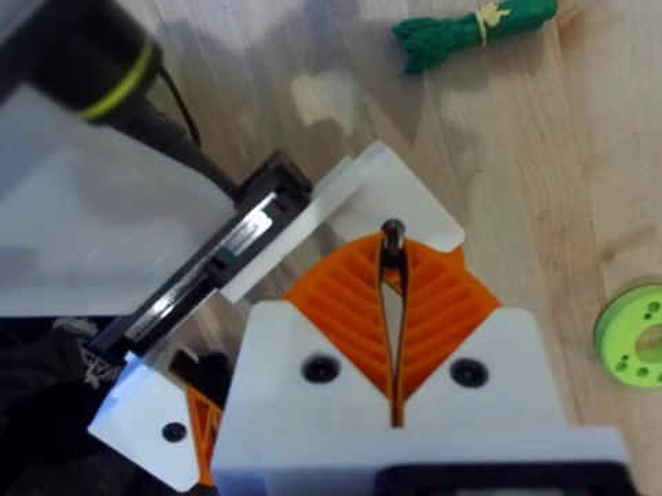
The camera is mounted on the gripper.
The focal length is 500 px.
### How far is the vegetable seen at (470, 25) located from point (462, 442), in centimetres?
I get 28.3 centimetres.

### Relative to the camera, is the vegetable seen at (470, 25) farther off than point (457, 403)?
yes

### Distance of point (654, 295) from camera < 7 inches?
no

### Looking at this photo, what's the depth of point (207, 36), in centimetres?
The camera is 34.4 centimetres from point (207, 36).

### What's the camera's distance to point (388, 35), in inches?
About 13.1 inches from the camera.

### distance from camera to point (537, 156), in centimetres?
Depth: 35.2 centimetres.

